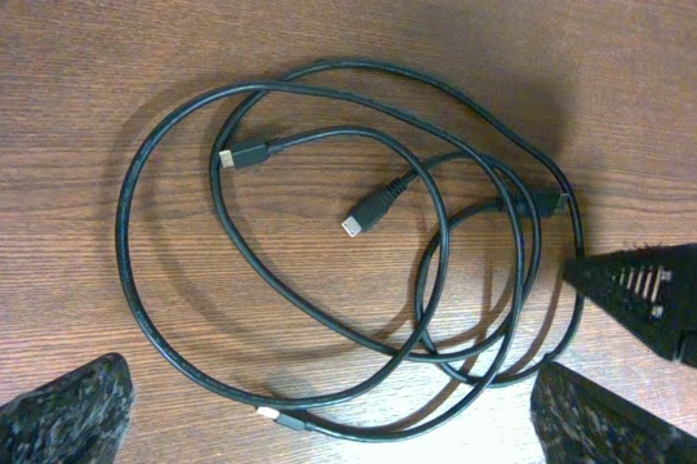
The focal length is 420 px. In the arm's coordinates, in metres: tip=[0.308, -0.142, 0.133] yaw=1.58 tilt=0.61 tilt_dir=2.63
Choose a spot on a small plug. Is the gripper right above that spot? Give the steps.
Small plug: pixel (249, 152)
Going straight down, the gripper lands at: (252, 308)
Offset right in the picture ≈ -0.005 m
Offset up in the picture ≈ 0.084 m
Picture right, in the arm's axes = (cos(yaw), sin(yaw)) = (cos(1.58), sin(1.58)) = (-0.009, 1.000)
Picture up, in the arm's axes = (-sin(yaw), cos(yaw)) = (-1.000, -0.009)
Move = offset right * picture right + offset up * picture up = -0.005 * (-0.009, 1.000) + 0.084 * (-1.000, -0.009) = (-0.084, -0.006) m
Goal = tip + move = (0.308, -0.142) + (-0.084, -0.006) = (0.224, -0.148) m
Distance to move = sqrt((-0.084)^2 + (-0.006)^2) = 0.084 m
Lined up (within 0.02 m)? 0.084 >= 0.02, so no
